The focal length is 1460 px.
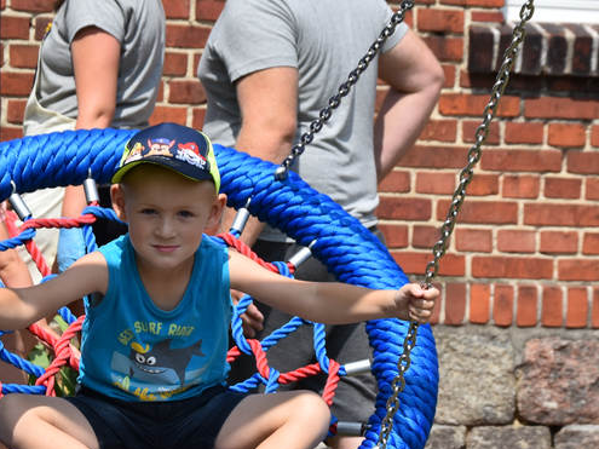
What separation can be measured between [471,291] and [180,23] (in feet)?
5.19

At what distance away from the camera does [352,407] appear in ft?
12.8

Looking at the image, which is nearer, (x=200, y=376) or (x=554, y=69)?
(x=200, y=376)

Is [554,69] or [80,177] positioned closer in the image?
[80,177]

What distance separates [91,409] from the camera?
3.28 meters

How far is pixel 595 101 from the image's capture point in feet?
19.7

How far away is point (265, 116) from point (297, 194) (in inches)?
10.2

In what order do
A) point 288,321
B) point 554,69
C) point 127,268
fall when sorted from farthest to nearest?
1. point 554,69
2. point 288,321
3. point 127,268

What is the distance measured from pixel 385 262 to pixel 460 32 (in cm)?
265

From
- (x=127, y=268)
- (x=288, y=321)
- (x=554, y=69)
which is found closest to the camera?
(x=127, y=268)

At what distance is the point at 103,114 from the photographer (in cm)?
420

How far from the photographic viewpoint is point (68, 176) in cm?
352

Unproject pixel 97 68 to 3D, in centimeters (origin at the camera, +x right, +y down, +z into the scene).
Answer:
(-58, -45, 423)

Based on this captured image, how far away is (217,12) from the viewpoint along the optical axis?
5.82m

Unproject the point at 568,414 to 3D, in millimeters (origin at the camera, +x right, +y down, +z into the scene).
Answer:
(1103, 779, 5972)

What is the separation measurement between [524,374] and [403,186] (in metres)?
0.91

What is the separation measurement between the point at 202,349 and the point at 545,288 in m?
2.93

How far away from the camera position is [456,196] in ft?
9.60

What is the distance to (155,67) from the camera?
450cm

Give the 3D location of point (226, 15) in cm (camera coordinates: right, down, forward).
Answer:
(-18, -53, 375)

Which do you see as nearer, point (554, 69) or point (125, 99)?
point (125, 99)

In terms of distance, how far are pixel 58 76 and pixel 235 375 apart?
1.16 m

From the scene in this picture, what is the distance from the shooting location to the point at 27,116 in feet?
15.0
